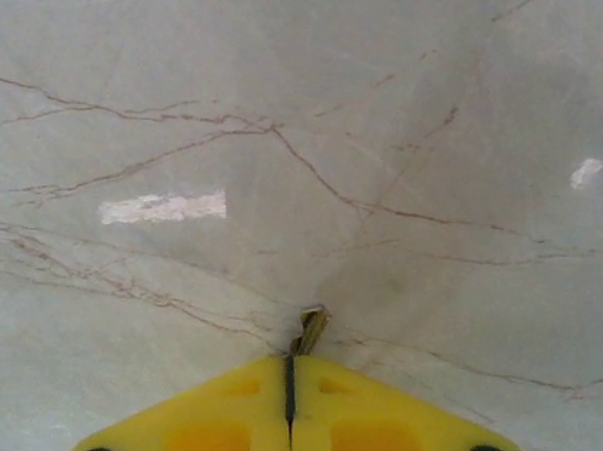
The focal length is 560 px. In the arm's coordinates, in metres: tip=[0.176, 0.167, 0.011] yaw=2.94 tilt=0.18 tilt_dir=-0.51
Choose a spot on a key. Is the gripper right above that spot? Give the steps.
Key: pixel (312, 331)
Spot straight below the gripper: (293, 369)
Gap right in the picture ≈ 0.003 m
Gap up in the picture ≈ 0.010 m
Picture right, in the arm's axes = (cos(yaw), sin(yaw)) = (cos(2.94), sin(2.94)) = (-0.980, 0.200)
Picture up, in the arm's axes = (-sin(yaw), cos(yaw)) = (-0.200, -0.980)
Move = gap right * picture right + gap up * picture up = 0.003 * (-0.980, 0.200) + 0.010 * (-0.200, -0.980) = (-0.005, -0.009) m
Goal = tip + move = (0.176, 0.167) + (-0.005, -0.009) = (0.171, 0.158) m
Length of the move = sqrt((-0.005)^2 + (-0.009)^2) = 0.010 m
Lined up (within 0.02 m)? 0.010 < 0.02, so yes
